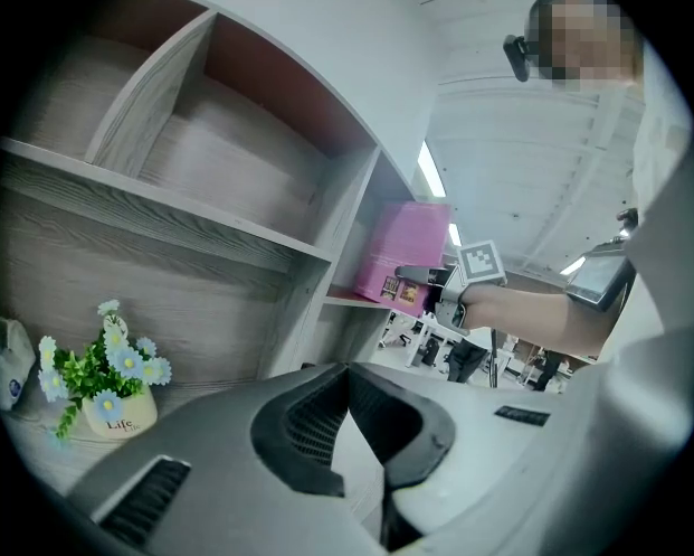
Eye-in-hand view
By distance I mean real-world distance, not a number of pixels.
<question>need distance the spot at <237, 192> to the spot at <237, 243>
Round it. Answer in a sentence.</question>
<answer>The straight-line distance between the spot at <237, 192> and the spot at <237, 243> is 8 centimetres.</answer>
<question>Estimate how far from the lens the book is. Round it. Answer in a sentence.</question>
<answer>The camera is separated from the book by 35 centimetres.</answer>
